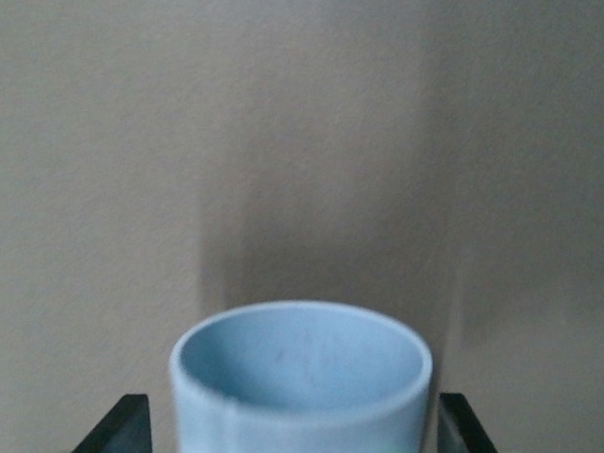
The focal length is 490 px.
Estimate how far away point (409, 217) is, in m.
0.185
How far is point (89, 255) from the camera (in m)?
0.193
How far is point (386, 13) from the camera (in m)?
0.177
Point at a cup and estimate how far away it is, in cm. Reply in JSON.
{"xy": [301, 395], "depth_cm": 16.9}
